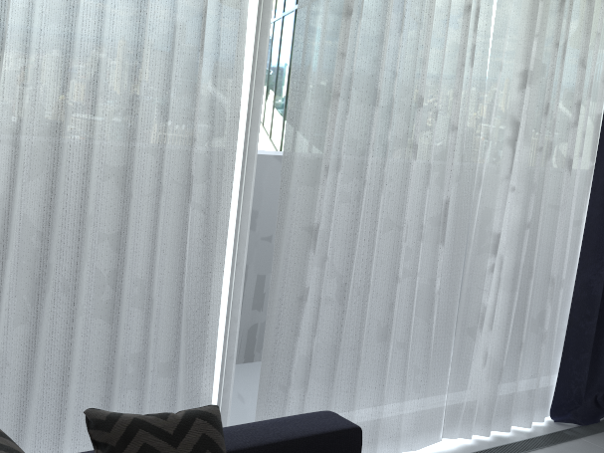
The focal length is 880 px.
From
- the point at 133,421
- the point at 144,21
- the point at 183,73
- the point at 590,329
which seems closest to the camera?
the point at 133,421

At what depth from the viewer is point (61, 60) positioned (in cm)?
273

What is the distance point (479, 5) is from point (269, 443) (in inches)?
83.7

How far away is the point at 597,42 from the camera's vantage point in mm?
4395

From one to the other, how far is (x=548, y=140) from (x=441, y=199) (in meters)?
0.80

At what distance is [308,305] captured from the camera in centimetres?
355

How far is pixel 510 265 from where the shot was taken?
14.1 ft

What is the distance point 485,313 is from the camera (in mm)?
4165

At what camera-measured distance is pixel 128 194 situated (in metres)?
2.95

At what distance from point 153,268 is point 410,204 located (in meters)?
1.19

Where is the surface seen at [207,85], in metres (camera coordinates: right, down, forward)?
(-0.34, -0.50, 3.11)

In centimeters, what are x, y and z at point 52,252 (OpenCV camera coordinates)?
(-81, 8, 284)

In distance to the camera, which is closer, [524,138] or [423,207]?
[423,207]

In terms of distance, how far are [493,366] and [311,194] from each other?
1.54 meters

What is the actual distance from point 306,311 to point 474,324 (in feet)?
3.33

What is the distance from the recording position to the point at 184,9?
9.91 ft

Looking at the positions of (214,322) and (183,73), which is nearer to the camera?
(183,73)

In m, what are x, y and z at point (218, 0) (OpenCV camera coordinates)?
(-0.29, -0.79, 3.05)

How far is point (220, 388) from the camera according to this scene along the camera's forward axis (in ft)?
11.4

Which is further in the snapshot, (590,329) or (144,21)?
(590,329)

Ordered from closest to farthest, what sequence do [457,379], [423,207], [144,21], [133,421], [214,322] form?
[133,421] < [144,21] < [214,322] < [423,207] < [457,379]

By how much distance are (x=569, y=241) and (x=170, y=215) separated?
2.34 m

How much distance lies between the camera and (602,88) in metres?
4.48
